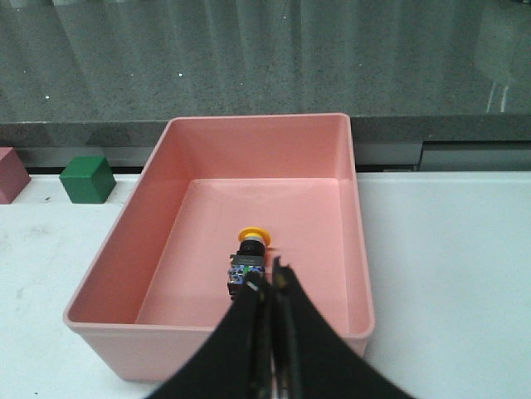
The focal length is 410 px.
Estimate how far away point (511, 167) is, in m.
0.57
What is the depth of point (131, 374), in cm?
37.0
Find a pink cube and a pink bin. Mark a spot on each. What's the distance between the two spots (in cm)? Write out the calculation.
Pink cube: at (15, 178), depth ≈ 61.0 cm
Pink bin: at (221, 174), depth ≈ 59.5 cm
Difference in the image plane ≈ 30.7 cm
Depth difference = 61.0 - 59.5 = 1.5 cm
Total distance = sqrt(difference in the image plane^2 + depth difference^2) = sqrt(30.7^2 + 1.5^2) = 30.7 cm
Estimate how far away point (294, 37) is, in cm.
76.0
